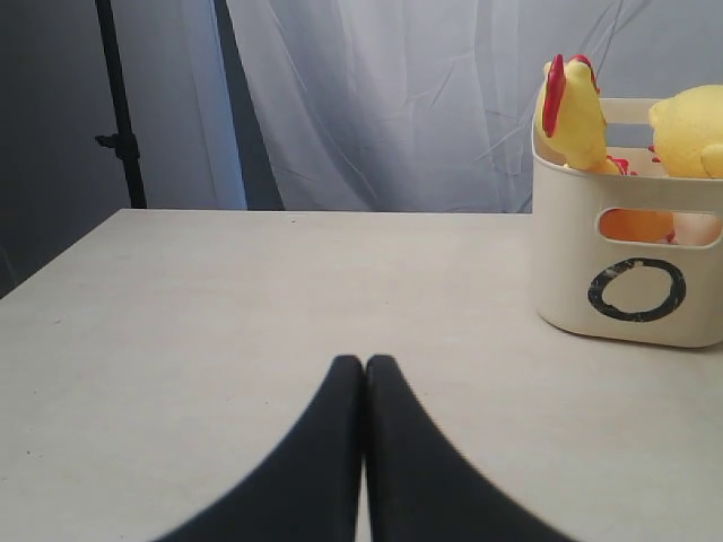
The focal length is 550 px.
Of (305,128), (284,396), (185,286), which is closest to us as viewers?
(284,396)

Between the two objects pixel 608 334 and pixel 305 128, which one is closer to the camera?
pixel 608 334

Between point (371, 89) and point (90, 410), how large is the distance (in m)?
0.591

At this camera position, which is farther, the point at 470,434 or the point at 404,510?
the point at 470,434

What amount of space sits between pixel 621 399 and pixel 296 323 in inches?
10.41

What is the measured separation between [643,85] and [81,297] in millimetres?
727

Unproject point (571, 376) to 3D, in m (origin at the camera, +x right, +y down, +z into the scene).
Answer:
(0.159, 0.098, 0.420)

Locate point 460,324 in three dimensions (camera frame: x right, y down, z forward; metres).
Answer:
(0.088, 0.069, 0.485)

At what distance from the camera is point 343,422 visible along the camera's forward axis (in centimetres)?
8.8

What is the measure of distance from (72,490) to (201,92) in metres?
0.801

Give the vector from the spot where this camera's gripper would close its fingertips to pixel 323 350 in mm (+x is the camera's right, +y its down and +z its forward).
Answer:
(-32, 55, 341)

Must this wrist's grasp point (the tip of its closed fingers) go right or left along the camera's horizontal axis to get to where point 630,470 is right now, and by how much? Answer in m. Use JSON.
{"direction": "right", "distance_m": 0.164}

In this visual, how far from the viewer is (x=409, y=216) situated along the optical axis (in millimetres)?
696

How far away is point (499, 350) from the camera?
17.76 inches

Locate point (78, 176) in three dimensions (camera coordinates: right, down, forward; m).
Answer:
(-0.564, -0.139, 1.126)

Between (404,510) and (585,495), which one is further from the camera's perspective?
(585,495)

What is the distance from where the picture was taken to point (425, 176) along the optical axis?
87.1cm

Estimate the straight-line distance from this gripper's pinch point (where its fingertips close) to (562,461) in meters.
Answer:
0.283

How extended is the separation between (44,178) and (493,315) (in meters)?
1.028

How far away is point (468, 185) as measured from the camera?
0.858m

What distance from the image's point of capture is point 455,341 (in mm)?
464

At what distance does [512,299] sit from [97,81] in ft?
2.821

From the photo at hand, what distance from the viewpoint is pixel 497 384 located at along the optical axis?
1.365 feet

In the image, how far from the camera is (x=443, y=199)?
0.882 metres

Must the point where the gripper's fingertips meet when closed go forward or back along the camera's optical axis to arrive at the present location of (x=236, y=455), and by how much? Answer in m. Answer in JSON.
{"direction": "forward", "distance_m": 0.246}

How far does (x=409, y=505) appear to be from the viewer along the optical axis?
0.066m

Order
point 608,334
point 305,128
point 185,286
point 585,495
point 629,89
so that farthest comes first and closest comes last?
point 305,128 → point 629,89 → point 185,286 → point 608,334 → point 585,495
